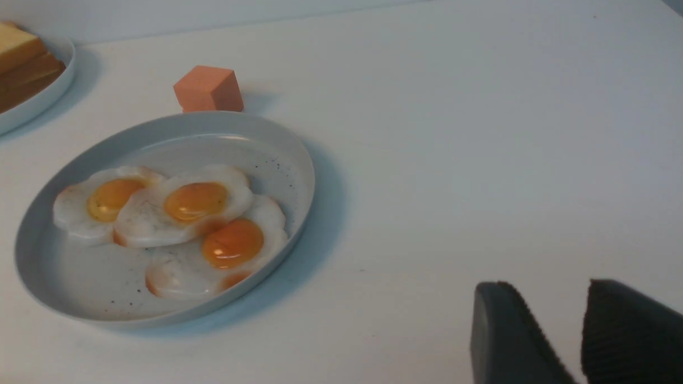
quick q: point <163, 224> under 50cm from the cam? Yes
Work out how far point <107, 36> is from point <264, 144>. Approximately 29.7cm
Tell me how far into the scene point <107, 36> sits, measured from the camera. Approximately 56.5cm
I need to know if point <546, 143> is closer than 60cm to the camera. Yes
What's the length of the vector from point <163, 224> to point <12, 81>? Approximately 26.8cm
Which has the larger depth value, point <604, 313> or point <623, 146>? Point <623, 146>
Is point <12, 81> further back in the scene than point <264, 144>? Yes
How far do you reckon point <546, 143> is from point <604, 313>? Approximately 28.4cm
